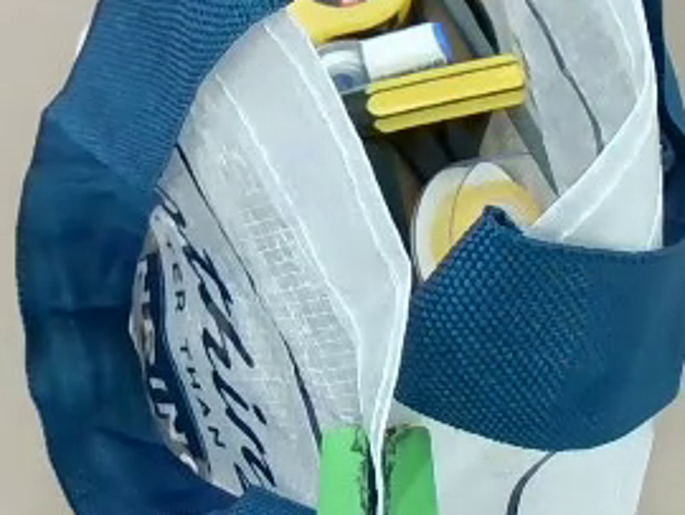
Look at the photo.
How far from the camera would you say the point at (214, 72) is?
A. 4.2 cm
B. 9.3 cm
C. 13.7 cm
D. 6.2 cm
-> C.
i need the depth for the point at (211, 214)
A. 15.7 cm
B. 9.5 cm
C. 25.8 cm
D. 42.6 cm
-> A.
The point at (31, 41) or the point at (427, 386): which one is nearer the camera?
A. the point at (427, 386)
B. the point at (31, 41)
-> A.
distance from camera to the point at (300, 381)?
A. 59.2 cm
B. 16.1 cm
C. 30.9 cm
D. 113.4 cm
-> B.
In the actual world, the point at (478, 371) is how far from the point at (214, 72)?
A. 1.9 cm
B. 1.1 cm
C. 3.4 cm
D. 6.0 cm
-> D.
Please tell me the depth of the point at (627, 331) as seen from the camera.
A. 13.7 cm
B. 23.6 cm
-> A.
